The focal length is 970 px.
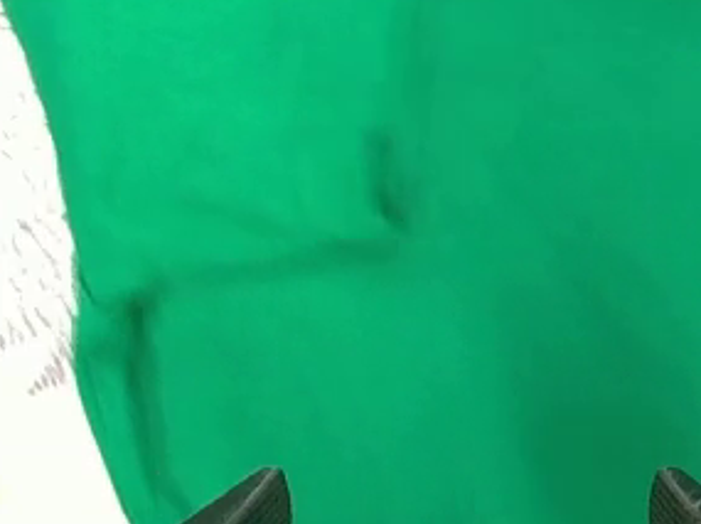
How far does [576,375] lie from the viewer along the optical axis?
24.0 centimetres

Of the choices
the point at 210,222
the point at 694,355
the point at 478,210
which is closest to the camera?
the point at 694,355

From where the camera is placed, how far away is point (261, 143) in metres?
0.275

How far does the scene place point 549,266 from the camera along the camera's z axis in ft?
0.811

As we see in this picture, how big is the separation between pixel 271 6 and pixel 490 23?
0.062 metres

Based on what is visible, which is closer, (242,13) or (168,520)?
(168,520)

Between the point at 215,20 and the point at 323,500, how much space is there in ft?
0.448

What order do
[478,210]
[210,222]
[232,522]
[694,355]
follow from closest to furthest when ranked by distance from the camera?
1. [232,522]
2. [694,355]
3. [478,210]
4. [210,222]

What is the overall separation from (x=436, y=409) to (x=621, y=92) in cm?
9.5

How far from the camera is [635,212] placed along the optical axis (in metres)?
0.243

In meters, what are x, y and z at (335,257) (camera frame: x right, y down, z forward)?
(-0.003, -0.001, 0.264)

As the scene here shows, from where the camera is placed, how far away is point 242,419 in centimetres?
26.3

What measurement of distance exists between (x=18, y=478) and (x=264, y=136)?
0.389 feet

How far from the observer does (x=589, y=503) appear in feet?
0.768

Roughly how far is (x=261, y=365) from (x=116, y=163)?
72mm

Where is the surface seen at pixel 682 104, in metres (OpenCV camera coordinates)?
(0.085, -0.041, 0.245)

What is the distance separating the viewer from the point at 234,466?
0.859ft

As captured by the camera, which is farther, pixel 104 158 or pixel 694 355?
pixel 104 158

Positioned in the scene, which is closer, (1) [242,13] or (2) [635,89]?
(2) [635,89]

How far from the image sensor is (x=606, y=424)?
236 millimetres

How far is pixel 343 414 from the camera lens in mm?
256

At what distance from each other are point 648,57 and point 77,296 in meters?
0.168

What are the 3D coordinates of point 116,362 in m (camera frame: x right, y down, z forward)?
(-0.064, 0.028, 0.276)
